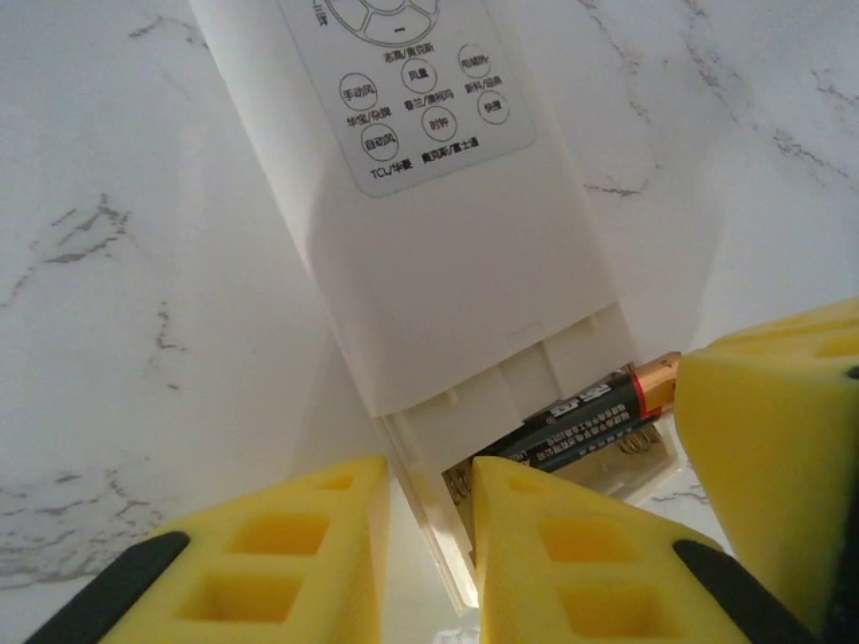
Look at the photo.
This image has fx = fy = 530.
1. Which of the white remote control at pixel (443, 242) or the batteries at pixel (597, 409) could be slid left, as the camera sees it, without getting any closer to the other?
the white remote control
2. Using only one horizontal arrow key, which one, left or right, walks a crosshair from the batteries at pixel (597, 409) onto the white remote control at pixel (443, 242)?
left
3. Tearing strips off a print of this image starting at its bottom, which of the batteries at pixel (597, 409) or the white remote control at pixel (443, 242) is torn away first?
the batteries
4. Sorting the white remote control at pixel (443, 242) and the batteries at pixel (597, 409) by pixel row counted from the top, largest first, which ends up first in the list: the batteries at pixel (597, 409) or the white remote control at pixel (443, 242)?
the batteries
